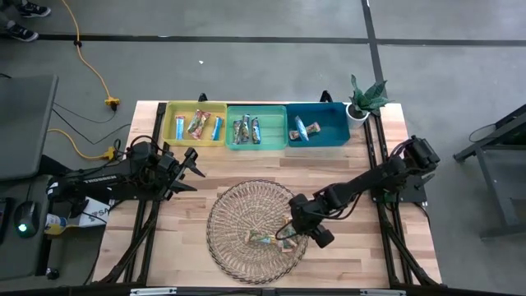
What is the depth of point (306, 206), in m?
0.744
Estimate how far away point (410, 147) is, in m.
0.696
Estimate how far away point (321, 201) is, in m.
0.766
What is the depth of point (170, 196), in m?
0.843
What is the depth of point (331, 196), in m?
0.745
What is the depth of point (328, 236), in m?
0.849
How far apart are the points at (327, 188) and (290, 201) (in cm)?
18.6
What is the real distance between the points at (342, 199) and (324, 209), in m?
0.062
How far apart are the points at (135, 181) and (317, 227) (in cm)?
63.4
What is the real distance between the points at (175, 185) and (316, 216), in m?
0.437
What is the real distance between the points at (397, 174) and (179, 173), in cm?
63.9
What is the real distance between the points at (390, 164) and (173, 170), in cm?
63.4
